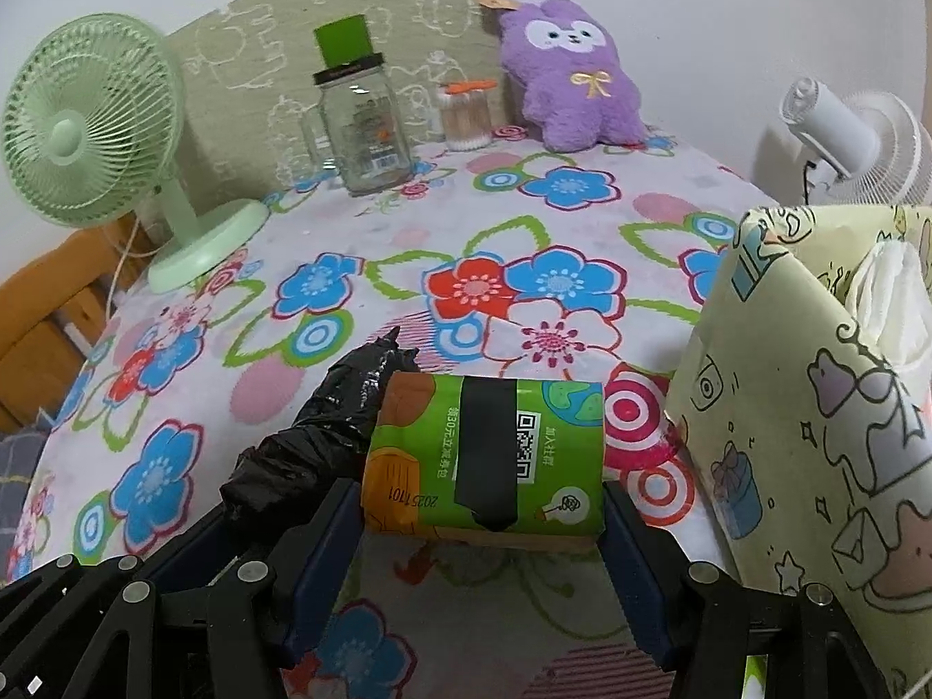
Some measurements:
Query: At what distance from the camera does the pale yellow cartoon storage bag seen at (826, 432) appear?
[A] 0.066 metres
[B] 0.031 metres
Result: [A]
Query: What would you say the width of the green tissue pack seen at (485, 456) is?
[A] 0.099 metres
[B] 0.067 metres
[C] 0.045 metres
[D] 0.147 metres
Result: [B]
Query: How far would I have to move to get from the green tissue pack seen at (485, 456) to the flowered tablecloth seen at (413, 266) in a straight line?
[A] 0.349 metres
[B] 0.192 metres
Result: [B]
